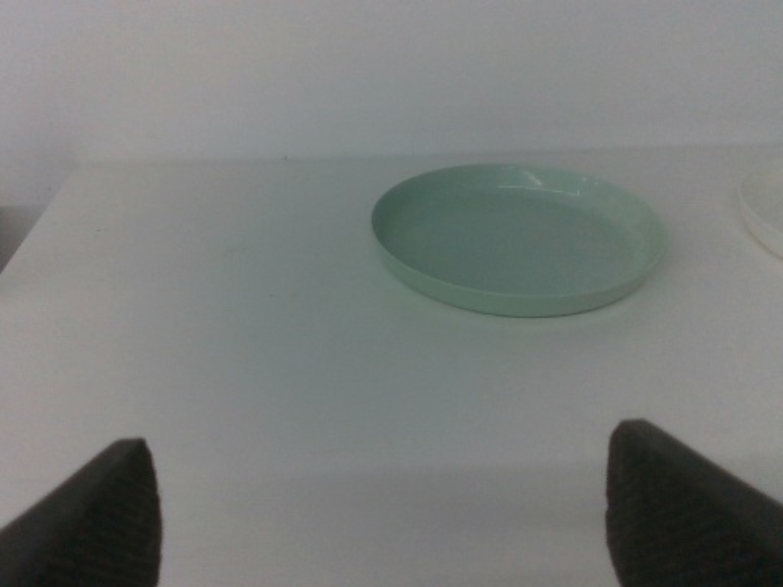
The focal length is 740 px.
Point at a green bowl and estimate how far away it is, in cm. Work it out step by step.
Location: (519, 237)
Opposite edges: (377, 240), (666, 240)
Apparent size = 666 - 377 = 289 px
Actual size ≈ 18.4 cm
Depth = focal length · actual size / apparent size = 740 · 18.4 / 289 = 47.1 cm
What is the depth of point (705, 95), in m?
0.62
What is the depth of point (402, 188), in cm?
54.2
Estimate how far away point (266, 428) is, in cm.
34.8
